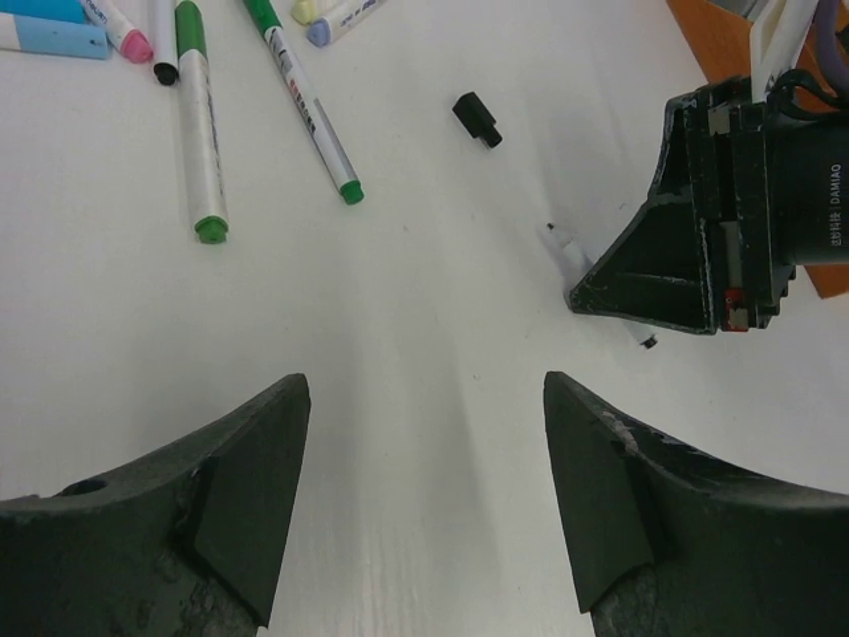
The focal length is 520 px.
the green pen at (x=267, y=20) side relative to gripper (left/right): left
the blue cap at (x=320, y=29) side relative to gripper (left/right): left
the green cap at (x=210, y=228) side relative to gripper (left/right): left
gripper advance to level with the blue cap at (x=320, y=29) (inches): 8.2
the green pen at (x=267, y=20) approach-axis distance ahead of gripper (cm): 19.8
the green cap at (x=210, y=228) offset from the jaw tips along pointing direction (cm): 8.0
